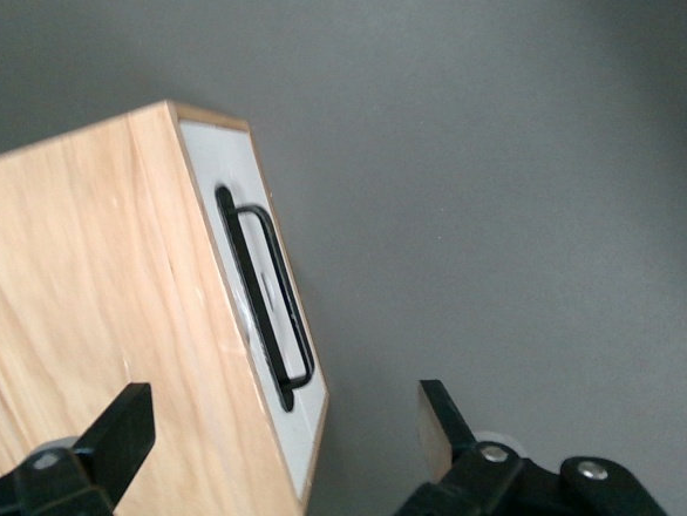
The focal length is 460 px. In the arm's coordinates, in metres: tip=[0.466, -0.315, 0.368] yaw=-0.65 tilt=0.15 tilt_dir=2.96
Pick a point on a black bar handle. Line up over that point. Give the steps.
Black bar handle: at (286, 384)
Where the gripper would land: (348, 243)
Offset right in the picture: about -0.045 m
Offset up in the picture: about -0.097 m
Picture right, in the arm's axes = (cos(yaw), sin(yaw)) = (cos(-0.65), sin(-0.65)) = (0.796, -0.605)
Picture up, in the arm's axes = (-sin(yaw), cos(yaw)) = (0.605, 0.796)
Move = offset right * picture right + offset up * picture up = -0.045 * (0.796, -0.605) + (-0.097) * (0.605, 0.796) = (-0.095, -0.050) m
New position = tip + move = (0.466, -0.315) + (-0.095, -0.050) = (0.371, -0.365) m
Distance to move = sqrt((-0.095)^2 + (-0.050)^2) = 0.107 m
Lined up before the move (within 0.02 m)? 0.107 >= 0.02, so no
